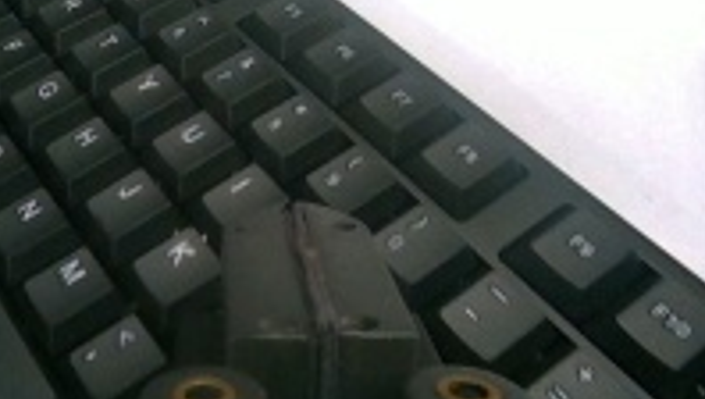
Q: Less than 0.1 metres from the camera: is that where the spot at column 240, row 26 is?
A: No.
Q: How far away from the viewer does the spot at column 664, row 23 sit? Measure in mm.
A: Approx. 220 millimetres.
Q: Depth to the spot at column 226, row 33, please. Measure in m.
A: Approx. 0.180 metres.
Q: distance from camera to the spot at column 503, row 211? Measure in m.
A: Approx. 0.156 metres.
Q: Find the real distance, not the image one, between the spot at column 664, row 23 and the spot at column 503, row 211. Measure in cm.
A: Approx. 9.6 centimetres.
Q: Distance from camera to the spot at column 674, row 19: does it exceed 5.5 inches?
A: Yes.
